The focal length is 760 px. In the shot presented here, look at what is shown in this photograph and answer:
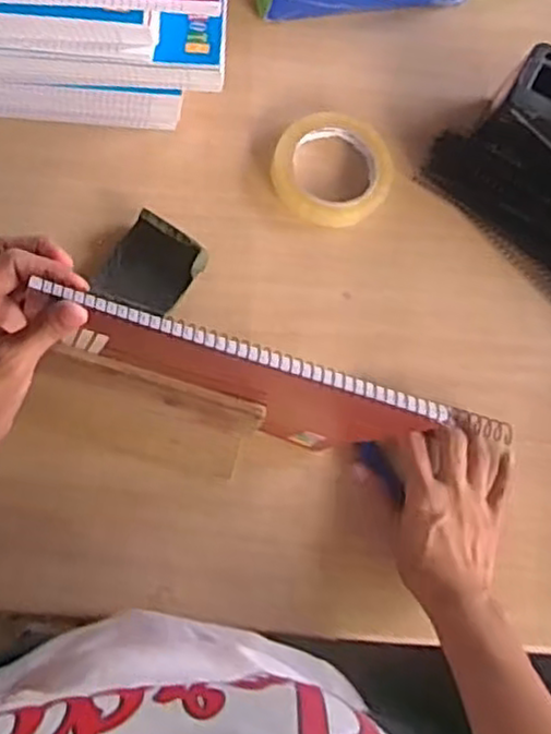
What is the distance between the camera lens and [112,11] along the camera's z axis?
1.691ft

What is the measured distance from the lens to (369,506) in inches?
25.19

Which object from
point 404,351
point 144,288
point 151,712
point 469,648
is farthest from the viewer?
point 404,351

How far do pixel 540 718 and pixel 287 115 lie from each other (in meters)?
0.505

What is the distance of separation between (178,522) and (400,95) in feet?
1.504

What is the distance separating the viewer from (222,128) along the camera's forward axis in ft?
2.280

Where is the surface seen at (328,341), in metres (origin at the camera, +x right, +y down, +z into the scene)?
(0.045, -0.026, 0.691)

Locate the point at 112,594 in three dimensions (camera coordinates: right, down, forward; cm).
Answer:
(-12.9, 17.4, 62.1)

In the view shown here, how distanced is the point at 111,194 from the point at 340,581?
37.6cm

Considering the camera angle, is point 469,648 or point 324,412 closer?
point 469,648

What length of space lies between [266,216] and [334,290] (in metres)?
0.090

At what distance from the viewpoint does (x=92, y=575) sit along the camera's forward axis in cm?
62.0

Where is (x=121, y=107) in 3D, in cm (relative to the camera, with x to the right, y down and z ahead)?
(-14.0, -23.9, 66.1)

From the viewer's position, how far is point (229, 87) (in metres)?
0.703

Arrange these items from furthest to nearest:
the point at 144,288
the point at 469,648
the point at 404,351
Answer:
the point at 404,351
the point at 144,288
the point at 469,648

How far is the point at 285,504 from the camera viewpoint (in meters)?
0.635

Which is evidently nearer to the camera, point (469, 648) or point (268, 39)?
point (469, 648)

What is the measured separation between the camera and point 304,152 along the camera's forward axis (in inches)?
27.78

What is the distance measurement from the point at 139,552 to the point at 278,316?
0.227 metres

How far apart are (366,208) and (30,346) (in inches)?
15.40

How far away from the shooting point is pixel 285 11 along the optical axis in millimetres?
718

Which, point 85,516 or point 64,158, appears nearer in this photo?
point 85,516

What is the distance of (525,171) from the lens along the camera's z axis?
0.719 m
